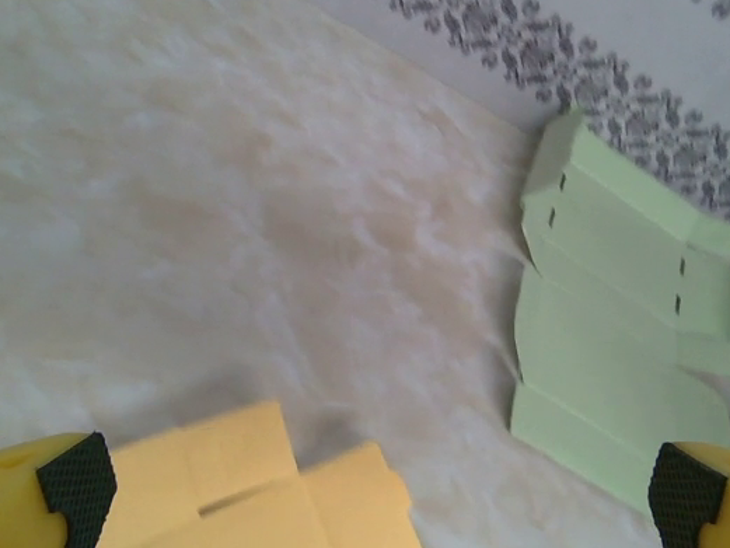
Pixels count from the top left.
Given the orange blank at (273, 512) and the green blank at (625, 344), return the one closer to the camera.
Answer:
It's the orange blank.
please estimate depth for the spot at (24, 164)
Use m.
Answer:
The spot at (24, 164) sits about 0.291 m away.
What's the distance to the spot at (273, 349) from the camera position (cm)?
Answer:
Somewhere near 30.1 cm.
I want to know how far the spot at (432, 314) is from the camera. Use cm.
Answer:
Roughly 36.2 cm.
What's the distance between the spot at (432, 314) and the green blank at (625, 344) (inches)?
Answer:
roughly 7.1 in
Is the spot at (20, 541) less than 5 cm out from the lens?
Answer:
no
